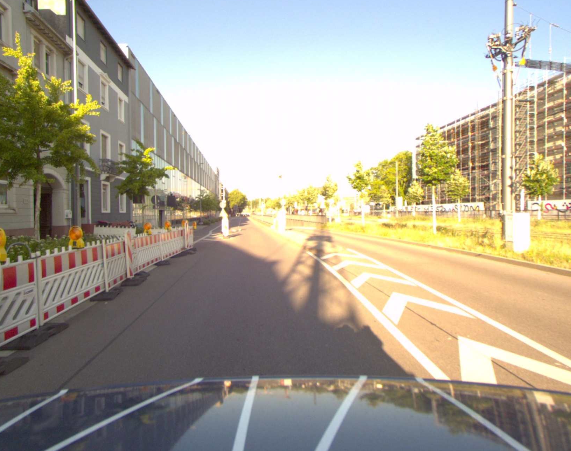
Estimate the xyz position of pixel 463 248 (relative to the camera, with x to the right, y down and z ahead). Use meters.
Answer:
(6.23, 0.81, 12.07)

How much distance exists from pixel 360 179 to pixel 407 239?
12317 mm

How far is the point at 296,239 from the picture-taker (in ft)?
61.2

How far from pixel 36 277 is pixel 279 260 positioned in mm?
8062

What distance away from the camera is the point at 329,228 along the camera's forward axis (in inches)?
1199

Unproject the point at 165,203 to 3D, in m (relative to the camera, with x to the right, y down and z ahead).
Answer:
(-16.32, -2.93, 41.33)

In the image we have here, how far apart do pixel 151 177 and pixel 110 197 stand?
6580mm

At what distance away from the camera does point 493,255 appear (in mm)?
10430

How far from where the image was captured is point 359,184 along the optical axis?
27.2 meters

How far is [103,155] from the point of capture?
22564 mm

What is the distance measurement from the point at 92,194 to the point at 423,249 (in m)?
20.2

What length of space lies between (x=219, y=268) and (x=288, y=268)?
217cm

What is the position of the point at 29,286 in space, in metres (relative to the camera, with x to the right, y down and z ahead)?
(-3.28, 0.78, 3.79)

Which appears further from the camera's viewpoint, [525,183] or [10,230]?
[525,183]

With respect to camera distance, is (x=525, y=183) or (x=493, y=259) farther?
(x=525, y=183)

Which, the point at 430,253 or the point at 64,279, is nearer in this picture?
the point at 64,279

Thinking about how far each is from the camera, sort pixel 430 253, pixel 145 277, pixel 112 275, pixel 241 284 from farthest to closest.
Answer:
pixel 430 253 > pixel 145 277 > pixel 241 284 > pixel 112 275

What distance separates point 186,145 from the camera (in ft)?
186

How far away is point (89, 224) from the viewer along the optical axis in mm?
20062

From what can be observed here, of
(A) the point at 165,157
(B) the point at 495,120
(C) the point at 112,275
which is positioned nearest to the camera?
(C) the point at 112,275

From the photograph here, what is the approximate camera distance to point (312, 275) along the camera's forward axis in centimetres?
854

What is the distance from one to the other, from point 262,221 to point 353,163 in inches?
973

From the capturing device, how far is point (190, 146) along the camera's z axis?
6123 centimetres
